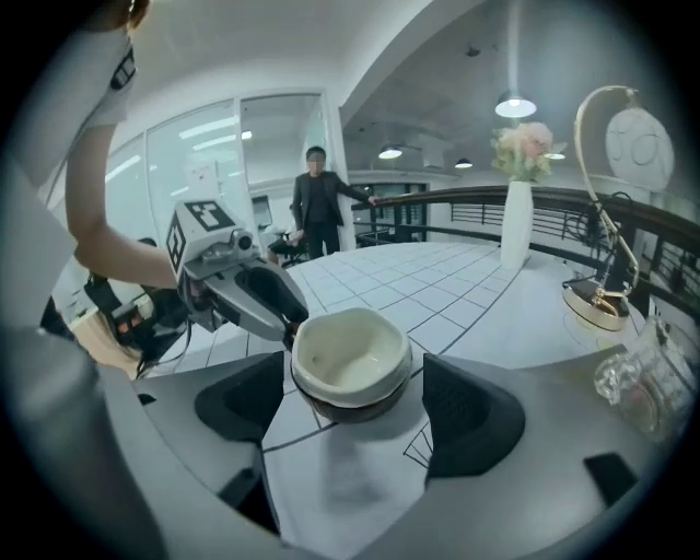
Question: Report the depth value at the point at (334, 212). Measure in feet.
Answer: 5.3 ft.

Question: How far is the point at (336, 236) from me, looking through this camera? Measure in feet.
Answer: 5.7 ft.

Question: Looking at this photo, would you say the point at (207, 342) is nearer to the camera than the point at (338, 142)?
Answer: Yes.

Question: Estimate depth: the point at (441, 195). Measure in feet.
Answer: 2.6 ft.

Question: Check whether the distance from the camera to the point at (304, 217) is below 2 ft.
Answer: No.

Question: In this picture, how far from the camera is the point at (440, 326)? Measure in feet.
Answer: 0.7 ft.

